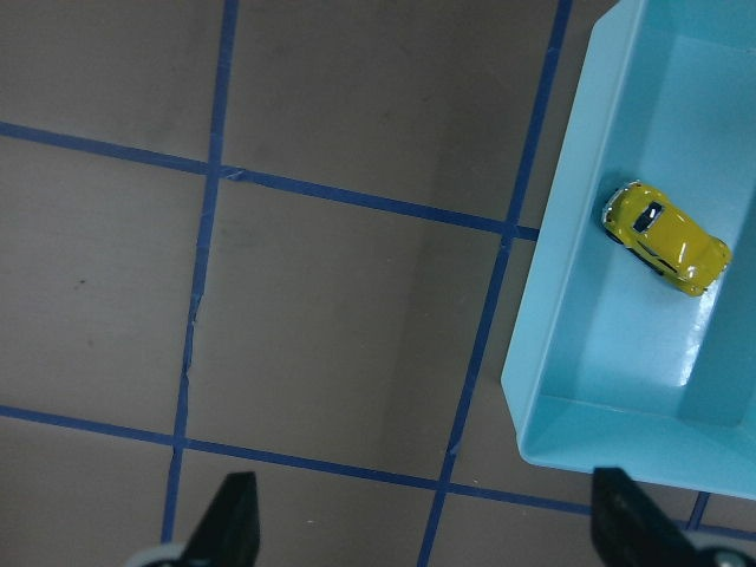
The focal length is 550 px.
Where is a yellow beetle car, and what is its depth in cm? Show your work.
Pixel: (642, 219)
Edges: (613, 196), (714, 279)
Span in the image = sqrt((714 - 613)**2 + (279 - 196)**2) = 131 px
Physical span ~ 10.0 cm
Distance from the camera = focal length * physical span / span in the image = 550 * 10.0 / 131 = 42.0 cm
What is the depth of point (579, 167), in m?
0.37
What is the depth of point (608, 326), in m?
0.46
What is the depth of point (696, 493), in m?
0.51
